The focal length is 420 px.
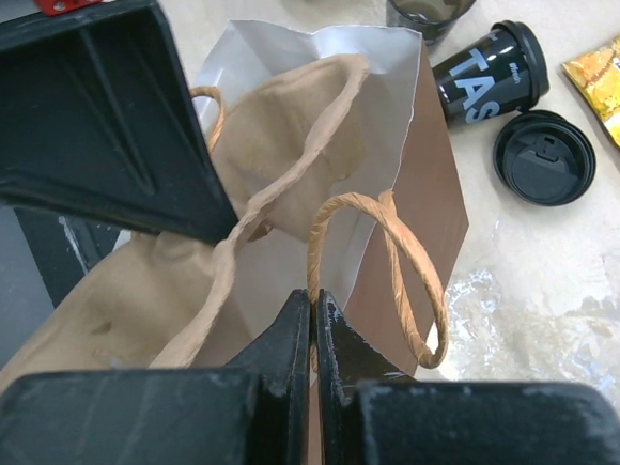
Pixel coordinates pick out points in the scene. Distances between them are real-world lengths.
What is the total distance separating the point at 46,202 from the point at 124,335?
8.3 cm

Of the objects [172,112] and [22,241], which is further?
[22,241]

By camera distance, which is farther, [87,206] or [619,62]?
[619,62]

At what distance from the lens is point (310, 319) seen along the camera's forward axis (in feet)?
0.388

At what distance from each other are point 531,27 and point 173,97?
480mm

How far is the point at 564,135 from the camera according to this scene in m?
0.429

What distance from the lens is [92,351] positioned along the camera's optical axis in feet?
0.566

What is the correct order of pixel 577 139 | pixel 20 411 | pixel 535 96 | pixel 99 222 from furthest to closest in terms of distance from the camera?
pixel 577 139, pixel 535 96, pixel 99 222, pixel 20 411

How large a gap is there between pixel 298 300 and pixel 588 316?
434mm

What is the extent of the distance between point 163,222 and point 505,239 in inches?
15.87

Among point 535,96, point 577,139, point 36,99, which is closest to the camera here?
point 36,99

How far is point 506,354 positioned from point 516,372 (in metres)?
0.022

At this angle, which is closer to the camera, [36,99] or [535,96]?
[36,99]

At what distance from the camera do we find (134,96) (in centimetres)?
12.8

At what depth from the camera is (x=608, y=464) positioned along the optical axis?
28 mm

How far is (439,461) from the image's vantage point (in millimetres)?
29

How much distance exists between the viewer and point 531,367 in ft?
1.420

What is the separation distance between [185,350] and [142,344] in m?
0.073

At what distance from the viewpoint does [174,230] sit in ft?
0.465

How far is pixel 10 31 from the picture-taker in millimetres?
98

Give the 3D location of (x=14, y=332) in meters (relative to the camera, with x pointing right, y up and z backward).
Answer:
(-0.328, -0.111, -0.464)

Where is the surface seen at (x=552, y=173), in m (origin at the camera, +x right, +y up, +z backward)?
(0.251, 0.061, -0.429)

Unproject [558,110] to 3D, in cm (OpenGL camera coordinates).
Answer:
(27.3, 13.4, -45.7)
